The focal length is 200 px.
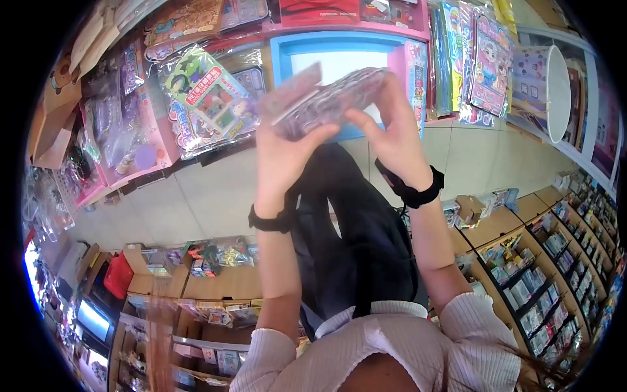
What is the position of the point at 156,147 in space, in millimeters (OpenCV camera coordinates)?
(-269, -86, 224)

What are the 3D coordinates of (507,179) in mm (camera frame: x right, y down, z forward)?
(1840, -231, 1426)

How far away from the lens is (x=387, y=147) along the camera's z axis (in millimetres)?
190

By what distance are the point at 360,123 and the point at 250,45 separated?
7.86 inches

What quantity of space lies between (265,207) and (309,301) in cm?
27.6

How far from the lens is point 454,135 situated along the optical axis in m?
1.140

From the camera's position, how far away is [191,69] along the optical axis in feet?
0.555

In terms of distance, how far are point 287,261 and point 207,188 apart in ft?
4.319

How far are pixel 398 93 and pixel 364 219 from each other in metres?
0.410

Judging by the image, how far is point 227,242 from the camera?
49.34 inches

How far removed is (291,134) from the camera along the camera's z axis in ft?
0.621

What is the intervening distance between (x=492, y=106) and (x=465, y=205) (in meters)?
1.372

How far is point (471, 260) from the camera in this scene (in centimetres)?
121.4

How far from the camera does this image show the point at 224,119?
0.247 meters

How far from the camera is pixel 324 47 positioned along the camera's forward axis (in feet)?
0.749

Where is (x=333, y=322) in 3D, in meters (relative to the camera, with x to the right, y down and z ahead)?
(0.013, 0.246, 0.359)

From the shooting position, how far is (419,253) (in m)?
0.302

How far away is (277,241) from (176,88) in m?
0.257
